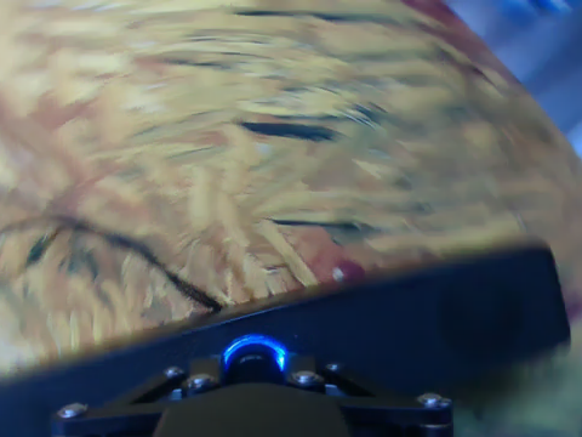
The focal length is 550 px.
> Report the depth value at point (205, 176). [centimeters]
32.7 centimetres.
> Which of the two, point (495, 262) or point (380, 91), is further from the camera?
Point (380, 91).
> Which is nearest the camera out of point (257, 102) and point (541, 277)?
Point (541, 277).
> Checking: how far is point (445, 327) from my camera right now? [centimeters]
27.4 centimetres.
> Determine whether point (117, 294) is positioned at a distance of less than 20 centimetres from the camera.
No.
